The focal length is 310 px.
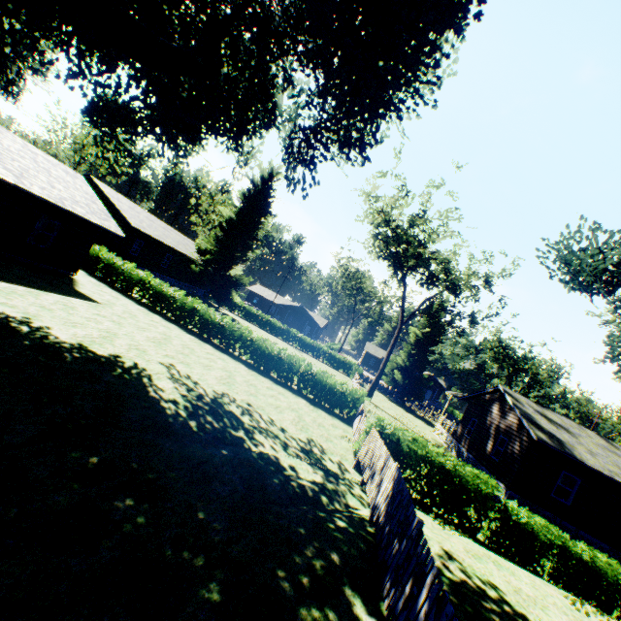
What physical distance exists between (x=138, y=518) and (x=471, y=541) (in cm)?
957

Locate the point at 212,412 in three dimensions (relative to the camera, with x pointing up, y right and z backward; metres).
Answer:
(-3.47, -3.34, -10.54)

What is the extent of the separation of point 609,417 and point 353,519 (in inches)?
3511

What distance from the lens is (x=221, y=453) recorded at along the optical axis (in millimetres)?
7672

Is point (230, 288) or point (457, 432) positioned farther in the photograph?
point (230, 288)

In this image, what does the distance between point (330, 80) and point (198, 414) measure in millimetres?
12156

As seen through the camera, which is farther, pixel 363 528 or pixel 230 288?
pixel 230 288

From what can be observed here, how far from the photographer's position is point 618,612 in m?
10.8

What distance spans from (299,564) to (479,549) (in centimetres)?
684

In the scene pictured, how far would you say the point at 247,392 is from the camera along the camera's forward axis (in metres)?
14.6

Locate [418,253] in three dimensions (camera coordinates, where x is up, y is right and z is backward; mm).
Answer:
(5453, 10393, -29828)

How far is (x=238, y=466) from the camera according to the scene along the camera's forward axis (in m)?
7.39

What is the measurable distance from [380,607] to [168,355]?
12.1m

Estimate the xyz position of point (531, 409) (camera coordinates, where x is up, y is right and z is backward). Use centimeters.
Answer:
(-665, 1475, -2075)

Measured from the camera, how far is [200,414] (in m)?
9.98

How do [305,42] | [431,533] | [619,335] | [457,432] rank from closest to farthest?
1. [431,533]
2. [305,42]
3. [619,335]
4. [457,432]

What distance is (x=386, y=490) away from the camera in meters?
7.04

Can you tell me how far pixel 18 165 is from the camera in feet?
50.2

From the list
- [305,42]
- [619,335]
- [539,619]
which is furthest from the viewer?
[619,335]

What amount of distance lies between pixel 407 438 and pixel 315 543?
795cm

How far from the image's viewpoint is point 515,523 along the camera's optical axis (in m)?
11.1

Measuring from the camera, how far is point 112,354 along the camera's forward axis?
11.0 metres

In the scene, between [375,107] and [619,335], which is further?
[619,335]
